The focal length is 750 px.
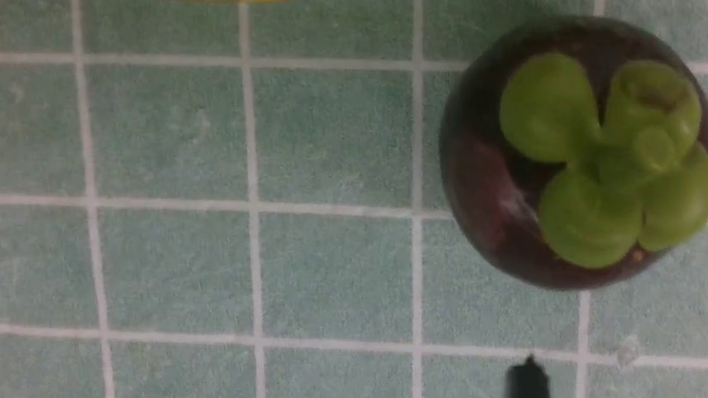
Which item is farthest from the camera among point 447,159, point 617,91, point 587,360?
point 587,360

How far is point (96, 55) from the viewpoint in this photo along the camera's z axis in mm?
221

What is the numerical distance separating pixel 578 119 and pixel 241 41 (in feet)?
0.346

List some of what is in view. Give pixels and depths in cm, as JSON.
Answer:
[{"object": "mangosteen", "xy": [576, 154], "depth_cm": 14.6}]

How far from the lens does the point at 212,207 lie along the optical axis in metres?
0.223

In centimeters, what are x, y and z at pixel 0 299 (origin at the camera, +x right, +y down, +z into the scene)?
(-10.8, 3.1, 23.8)

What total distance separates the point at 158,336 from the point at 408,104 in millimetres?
103

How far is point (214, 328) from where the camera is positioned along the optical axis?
228 mm

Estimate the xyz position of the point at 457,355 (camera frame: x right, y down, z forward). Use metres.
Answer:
(0.030, 0.046, 0.216)

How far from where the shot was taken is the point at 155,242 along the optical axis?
227 mm

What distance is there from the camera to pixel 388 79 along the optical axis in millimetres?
209

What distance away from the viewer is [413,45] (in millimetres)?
206

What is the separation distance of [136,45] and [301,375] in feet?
0.349

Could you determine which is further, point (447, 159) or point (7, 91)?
point (7, 91)

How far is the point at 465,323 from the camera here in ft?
0.704

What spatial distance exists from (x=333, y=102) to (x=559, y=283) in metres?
0.083

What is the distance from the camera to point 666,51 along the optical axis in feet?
0.532

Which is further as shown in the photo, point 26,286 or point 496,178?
point 26,286
